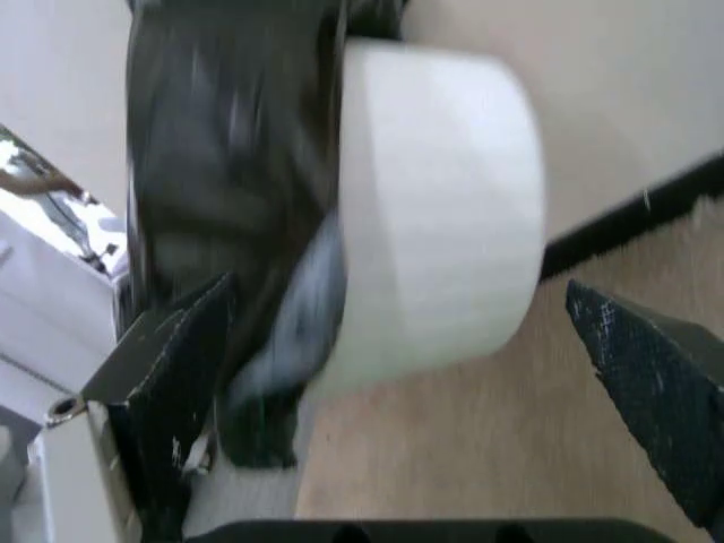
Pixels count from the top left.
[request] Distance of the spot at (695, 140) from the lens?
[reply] 43.6 centimeters
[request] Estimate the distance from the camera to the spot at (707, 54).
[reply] 38.3 centimeters
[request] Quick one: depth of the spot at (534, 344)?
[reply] 58.1 centimeters
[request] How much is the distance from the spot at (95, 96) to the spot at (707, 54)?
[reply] 82.6 centimeters
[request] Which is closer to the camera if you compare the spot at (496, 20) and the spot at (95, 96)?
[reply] the spot at (496, 20)
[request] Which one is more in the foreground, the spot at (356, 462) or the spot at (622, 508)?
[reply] the spot at (622, 508)
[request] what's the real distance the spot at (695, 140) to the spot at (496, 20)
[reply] 27.0 centimeters
